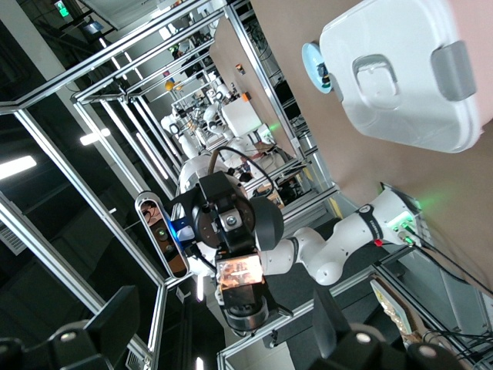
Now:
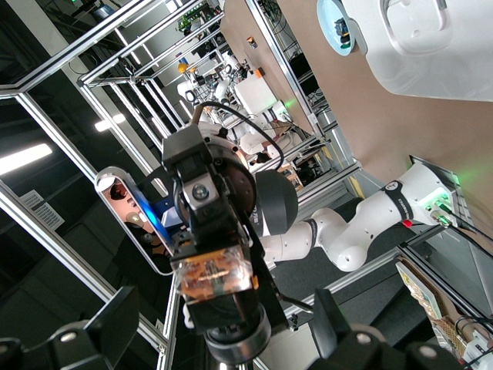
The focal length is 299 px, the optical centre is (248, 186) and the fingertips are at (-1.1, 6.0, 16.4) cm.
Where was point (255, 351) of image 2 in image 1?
[257, 324]
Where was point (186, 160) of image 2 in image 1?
[221, 199]
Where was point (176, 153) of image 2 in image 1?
[215, 193]
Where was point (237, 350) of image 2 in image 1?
[247, 321]
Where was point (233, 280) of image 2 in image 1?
[252, 276]
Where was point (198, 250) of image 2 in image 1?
[231, 256]
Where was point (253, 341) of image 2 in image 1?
[257, 317]
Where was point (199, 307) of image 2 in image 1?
[228, 292]
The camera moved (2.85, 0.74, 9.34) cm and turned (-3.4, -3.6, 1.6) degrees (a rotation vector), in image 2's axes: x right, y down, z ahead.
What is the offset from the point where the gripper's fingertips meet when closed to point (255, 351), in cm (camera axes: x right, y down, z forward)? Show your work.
Same point in image 1: (257, 324)
Lens distortion: small
Corrected for the turn = (257, 324) rotated by (3.4, 3.6, -1.6) degrees = (279, 303)
Shift in y = 303 - 351 = -48 px
Pixels from centre = 303 - 186 = 117 px
Depth = (focal length * move down - pixels from centre * move ahead) / shift = (299 * 0.74 - 117 * 9.34) / (-48) = (221.26 - 1092.78) / (-48) = -871.52 / (-48) = 18.2 cm
Right of the camera = (x - centre x) * depth / focal length = (255 - 248) * 18.2 / 299 = 0.4 cm
Down from the camera = (y - centre y) * depth / focal length = (351 - 186) * 18.2 / 299 = 10.0 cm
Offset = (right, down, depth) - fingertips = (0.4, 10.0, 18.2) - (-1.1, 6.0, 16.4) = (1.5, 4.0, 1.8) cm
Between the fingers? no
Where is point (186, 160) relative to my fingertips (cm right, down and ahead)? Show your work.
Same point in image 1: (221, 199)
Lens distortion: small
Corrected for the turn = (221, 199) rotated by (3.4, 3.6, -1.6) degrees = (240, 182)
Shift in x = 240 - 186 = 54 px
Pixels from centre = 240 - 248 = -8 px
Depth = (focal length * move right - pixels from centre * move ahead) / shift = (299 * 2.85 - (-8) * 9.34) / 54 = (852.15 - (-74.72)) / 54 = 926.87 / 54 = 17.2 cm
Right of the camera = (x - centre x) * depth / focal length = (186 - 248) * 17.2 / 299 = -3.6 cm
Down from the camera = (y - centre y) * depth / focal length = (160 - 186) * 17.2 / 299 = -1.5 cm
Offset = (right, down, depth) - fingertips = (-3.6, -1.5, 17.2) - (-1.1, 6.0, 16.4) = (-2.5, -7.5, 0.8) cm
Between the fingers? no
